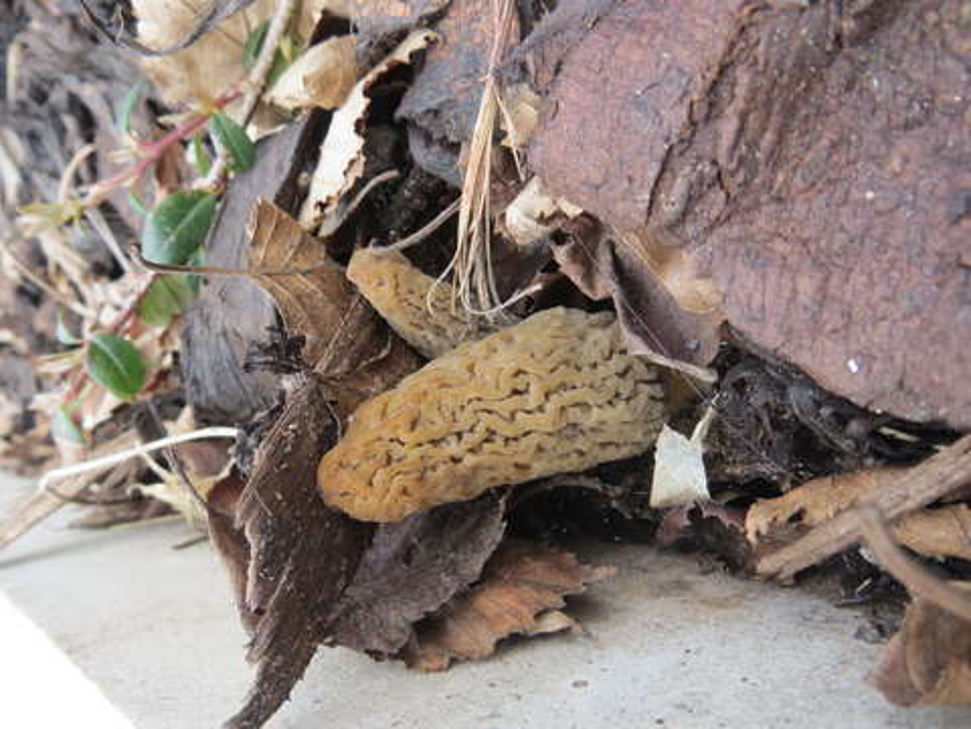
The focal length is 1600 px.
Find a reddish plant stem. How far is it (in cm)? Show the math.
Pixel: (154, 152)
Endpoints: (83, 205), (241, 92)
Span in the image = √((241 - 83)² + (205 - 92)²) = 194 px
True span ≈ 4.0 cm
Distance = focal length × true span / span in the image = 1600 × 4.0 / 194 = 33.0 cm
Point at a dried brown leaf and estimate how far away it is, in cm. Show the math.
Pixel: (324, 310)
Endpoints: (253, 209), (383, 389)
Span in the image = √((383 - 253)² + (389 - 209)²) = 222 px
True span ≈ 3.7 cm
Distance = focal length × true span / span in the image = 1600 × 3.7 / 222 = 26.7 cm
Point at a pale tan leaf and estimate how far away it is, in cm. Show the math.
Pixel: (504, 604)
Endpoints: (405, 659), (611, 568)
Span in the image = √((611 - 405)² + (659 - 568)²) = 225 px
True span ≈ 3.4 cm
Distance = focal length × true span / span in the image = 1600 × 3.4 / 225 = 24.2 cm
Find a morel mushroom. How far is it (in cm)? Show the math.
Pixel: (496, 418)
Endpoints: (318, 482), (650, 365)
Span in the image = √((650 - 318)² + (482 - 365)²) = 352 px
True span ≈ 5.3 cm
Distance = focal length × true span / span in the image = 1600 × 5.3 / 352 = 24.1 cm
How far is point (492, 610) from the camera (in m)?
0.241
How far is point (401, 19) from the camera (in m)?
0.268
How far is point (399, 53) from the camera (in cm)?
26.7
